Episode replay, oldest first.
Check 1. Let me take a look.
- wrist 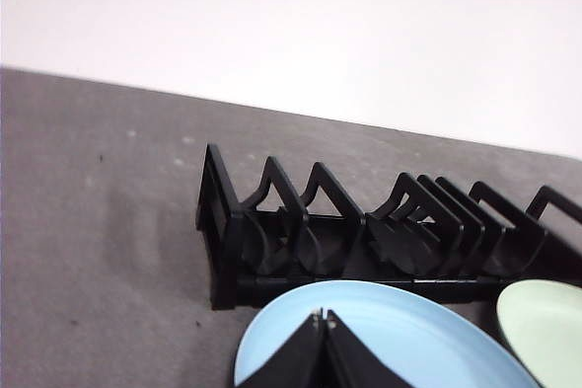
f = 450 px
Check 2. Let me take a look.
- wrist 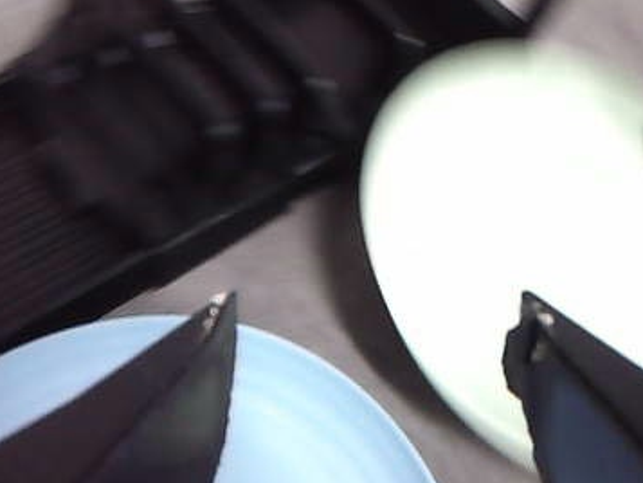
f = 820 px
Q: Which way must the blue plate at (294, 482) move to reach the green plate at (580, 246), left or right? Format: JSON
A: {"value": "right"}
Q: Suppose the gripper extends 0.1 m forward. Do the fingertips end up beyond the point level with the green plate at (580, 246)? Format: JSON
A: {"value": false}
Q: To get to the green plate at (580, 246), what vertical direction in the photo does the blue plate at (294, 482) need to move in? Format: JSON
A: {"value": "up"}
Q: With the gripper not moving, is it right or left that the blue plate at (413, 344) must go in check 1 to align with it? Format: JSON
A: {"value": "left"}
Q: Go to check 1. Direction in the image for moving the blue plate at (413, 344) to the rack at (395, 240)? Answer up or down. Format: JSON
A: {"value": "up"}
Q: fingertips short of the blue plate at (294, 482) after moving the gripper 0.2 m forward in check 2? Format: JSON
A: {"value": false}
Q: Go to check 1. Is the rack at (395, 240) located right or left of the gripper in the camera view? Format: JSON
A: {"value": "right"}
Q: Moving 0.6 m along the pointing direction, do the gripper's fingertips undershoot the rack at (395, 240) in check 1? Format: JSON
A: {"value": false}
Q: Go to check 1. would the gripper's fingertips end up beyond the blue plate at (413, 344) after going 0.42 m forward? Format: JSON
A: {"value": true}
